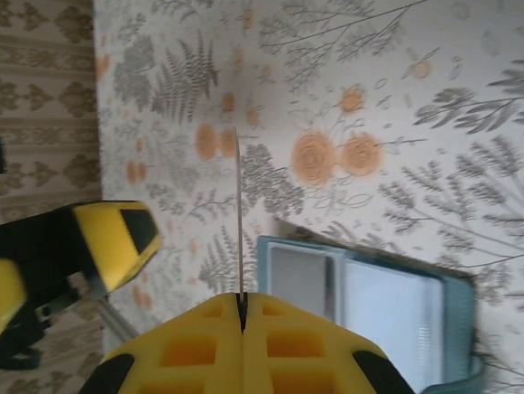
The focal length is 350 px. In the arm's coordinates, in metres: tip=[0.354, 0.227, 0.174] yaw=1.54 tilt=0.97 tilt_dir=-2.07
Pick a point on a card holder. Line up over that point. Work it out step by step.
Card holder: pixel (371, 304)
Where the gripper would land: (469, 228)
Gap right in the image ~ -0.053 m
Gap up in the image ~ -0.057 m
Image right, in the arm's axes = (cos(yaw), sin(yaw)) = (cos(1.54), sin(1.54)) = (0.031, 1.000)
Image up, in the arm's axes = (-sin(yaw), cos(yaw)) = (-1.000, 0.031)
Move = gap right * image right + gap up * image up = -0.053 * (0.031, 1.000) + (-0.057) * (-1.000, 0.031) = (0.055, -0.055) m
Target = tip + move = (0.354, 0.227) + (0.055, -0.055) = (0.409, 0.172) m
Distance to move = sqrt(0.055**2 + (-0.055)**2) = 0.078 m
Lined up already (within 0.02 m)? 0.078 >= 0.02, so no
